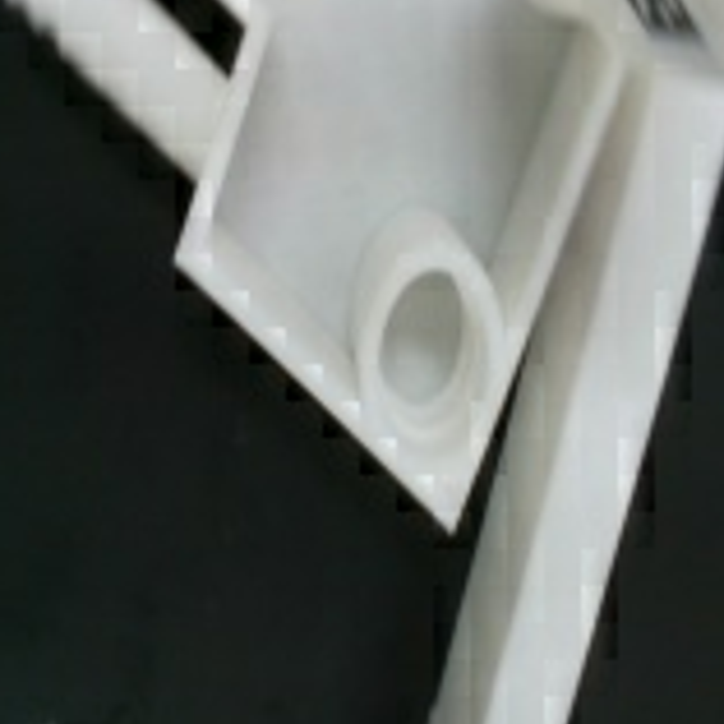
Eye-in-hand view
Of the pair the spot at pixel (560, 555) and the spot at pixel (458, 652), the one farther out is the spot at pixel (458, 652).
The depth of the spot at pixel (278, 168) is 17.8cm.
The distance separating the spot at pixel (278, 168) and the spot at pixel (458, 652) is roughly 8.8cm.
